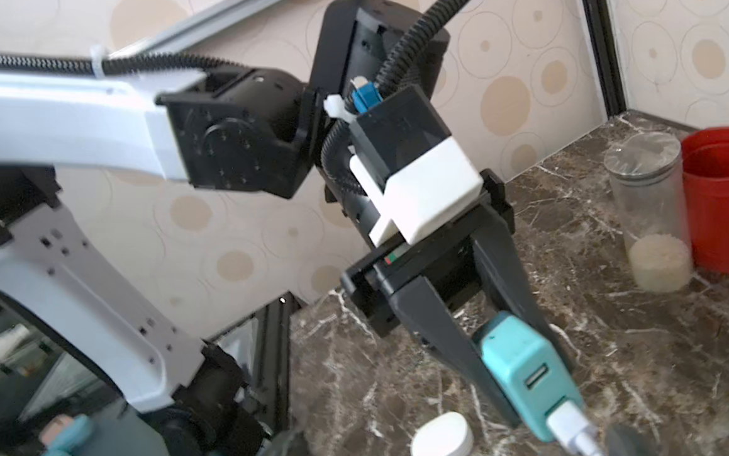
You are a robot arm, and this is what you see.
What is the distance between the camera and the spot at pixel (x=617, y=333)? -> Estimated at 40.4 centimetres.
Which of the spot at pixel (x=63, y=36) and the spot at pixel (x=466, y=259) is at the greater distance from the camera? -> The spot at pixel (x=63, y=36).
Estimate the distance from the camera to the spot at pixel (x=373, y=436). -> The spot at pixel (x=373, y=436) sits about 48.8 centimetres away.
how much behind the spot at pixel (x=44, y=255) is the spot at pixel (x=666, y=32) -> The gap is 17.2 centimetres.
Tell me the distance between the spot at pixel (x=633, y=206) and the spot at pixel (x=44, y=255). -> Around 51.2 centimetres, point to point.
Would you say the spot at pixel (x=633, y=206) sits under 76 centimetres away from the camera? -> yes
